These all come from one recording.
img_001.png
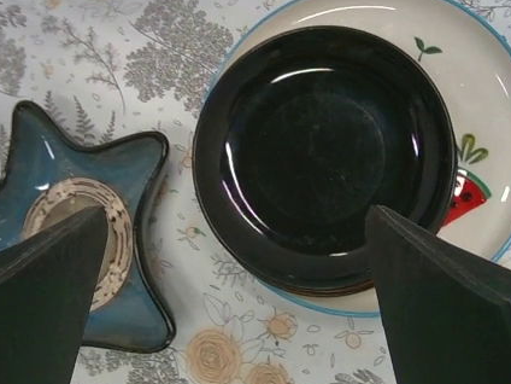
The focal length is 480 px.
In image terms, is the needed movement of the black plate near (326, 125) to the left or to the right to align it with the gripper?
Left
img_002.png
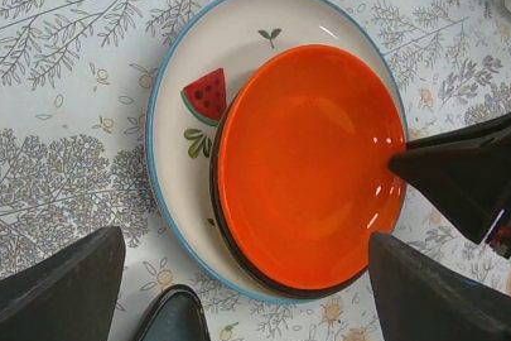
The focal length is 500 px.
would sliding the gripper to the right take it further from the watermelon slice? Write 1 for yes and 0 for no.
1
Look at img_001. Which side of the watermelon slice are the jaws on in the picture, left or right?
Left
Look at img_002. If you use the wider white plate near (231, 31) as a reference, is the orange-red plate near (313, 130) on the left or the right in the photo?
Right
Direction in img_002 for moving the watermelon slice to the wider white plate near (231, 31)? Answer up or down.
Up
